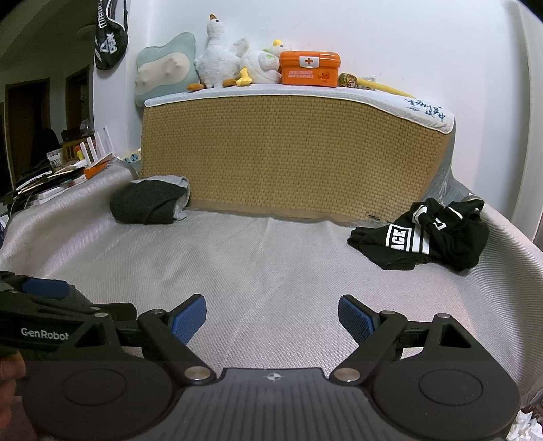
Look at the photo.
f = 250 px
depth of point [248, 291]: 19.5 in
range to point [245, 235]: 27.1 in
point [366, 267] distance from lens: 22.7 in
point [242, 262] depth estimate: 23.0 in
